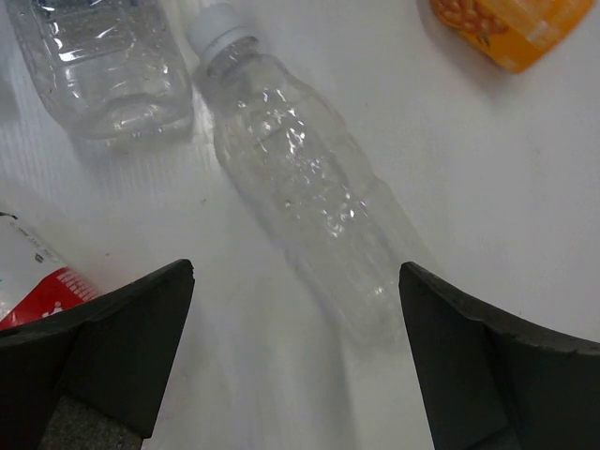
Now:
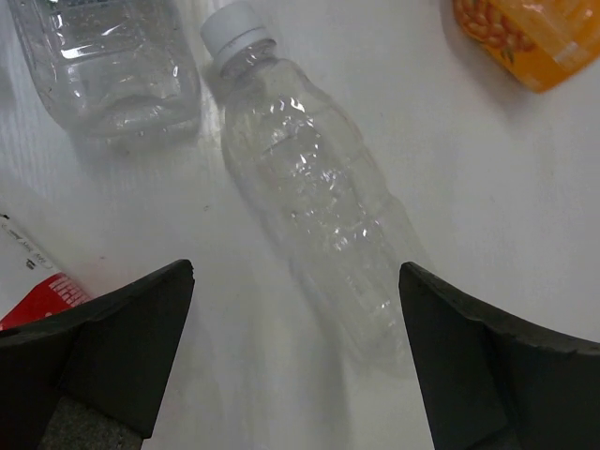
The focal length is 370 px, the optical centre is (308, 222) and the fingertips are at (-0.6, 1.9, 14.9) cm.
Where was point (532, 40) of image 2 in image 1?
[504, 23]
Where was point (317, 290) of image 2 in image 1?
[313, 275]
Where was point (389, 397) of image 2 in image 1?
[391, 380]
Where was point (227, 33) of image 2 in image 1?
[210, 32]
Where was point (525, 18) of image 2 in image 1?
[496, 2]
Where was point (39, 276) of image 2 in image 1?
[48, 268]
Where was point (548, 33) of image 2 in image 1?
[519, 14]
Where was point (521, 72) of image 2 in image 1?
[498, 55]
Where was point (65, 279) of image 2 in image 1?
[72, 273]
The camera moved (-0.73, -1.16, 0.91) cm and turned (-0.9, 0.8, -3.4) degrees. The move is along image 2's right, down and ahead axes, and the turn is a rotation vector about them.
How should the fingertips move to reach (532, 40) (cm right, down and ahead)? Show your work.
In image 1: (504, 23)
Lens distortion: small
Corrected for the turn = (504, 23) rotated by (0.9, -0.8, 3.4) degrees = (511, 29)
Shift in x = 511 - 532 = -21 px
Pixels from centre = 511 - 308 = 203 px
Depth = (focal length · move right - pixels from centre · move ahead) / shift = (370 · (-0.73) - 203 · 0.91) / (-21) = (-270.1 - 184.73) / (-21) = -454.83 / (-21) = 21.7 cm
Right of the camera ≈ 13.3 cm
Down from the camera ≈ -10.8 cm
Offset = (right, down, depth) - fingertips = (13.3, -10.8, 21.7) - (-0.6, 1.9, 14.9) = (13.9, -12.7, 6.8) cm
Would the fingertips close on that exact spot? no
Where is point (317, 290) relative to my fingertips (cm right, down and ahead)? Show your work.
In image 1: (313, 275)
Lens distortion: small
Corrected for the turn = (313, 275) rotated by (0.9, -0.8, 3.4) degrees = (305, 269)
Shift in y = 269 - 290 = -21 px
Pixels from centre = 269 - 222 = 47 px
Depth = (focal length · move down - pixels from centre · move ahead) / shift = (370 · (-1.16) - 47 · 0.91) / (-21) = (-429.2 - 42.77) / (-21) = -471.97 / (-21) = 22.5 cm
Right of the camera = (x - centre x) · depth / focal length = (317 - 308) · 22.5 / 370 = 0.5 cm
Down from the camera = (y - centre y) · depth / focal length = (290 - 222) · 22.5 / 370 = 4.1 cm
Offset = (right, down, depth) - fingertips = (0.5, 4.1, 22.5) - (-0.6, 1.9, 14.9) = (1.1, 2.2, 7.6) cm
Would the fingertips close on that exact spot? no
